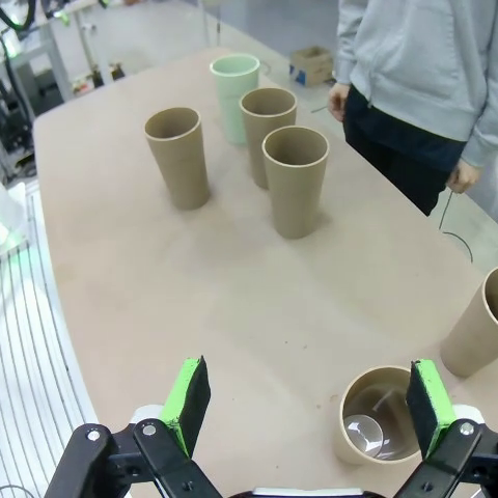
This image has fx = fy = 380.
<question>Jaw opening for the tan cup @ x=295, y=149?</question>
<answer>2.9 in</answer>
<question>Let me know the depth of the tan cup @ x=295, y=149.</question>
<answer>20.9 in</answer>
